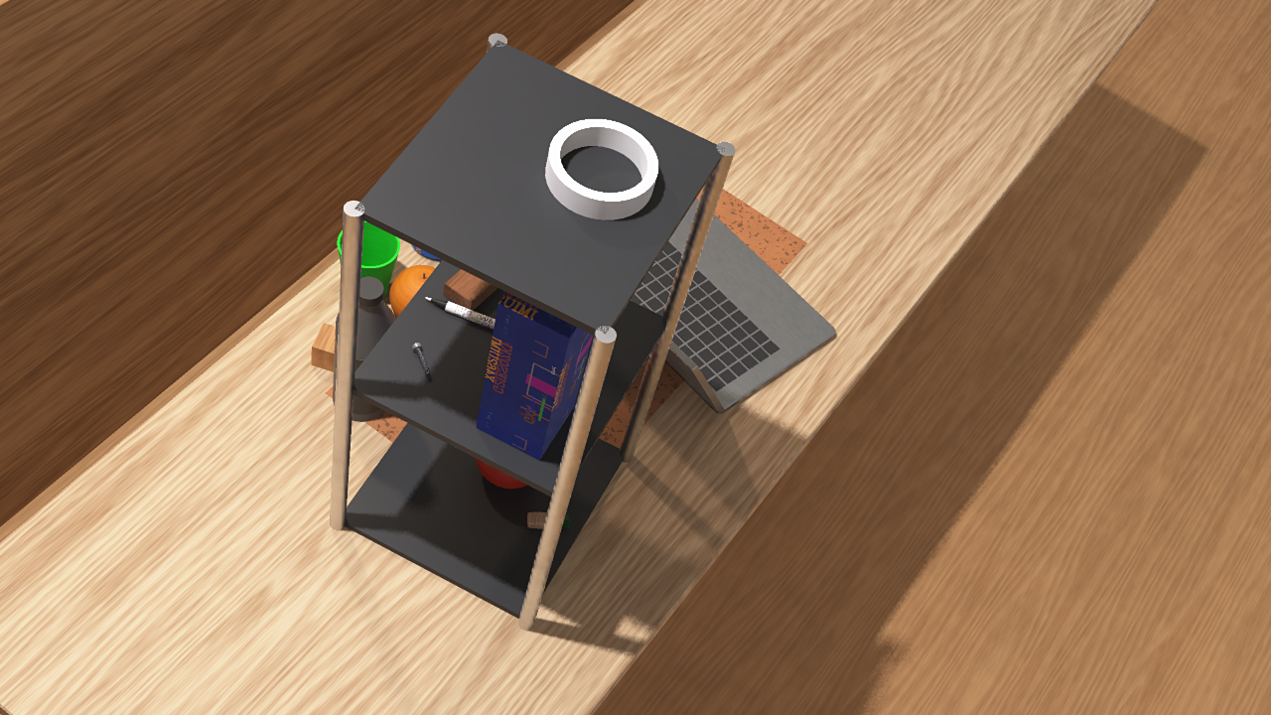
Would you say the box at <530, 375> lies more than 60 cm from where the camera is? Yes.
Would you say the block at <468, 290> lies more than 100 cm from where the camera is? Yes.
Would you say the surface at <720, 170> lies more than 100 cm from where the camera is? Yes.
Would you say the surface at <536, 89> lies more than 300 cm from where the camera is? No.
Would you say the surface at <132, 402> lies more than 300 cm from where the camera is? No.
Would you say the surface at <541, 564> lies more than 300 cm from where the camera is? No.
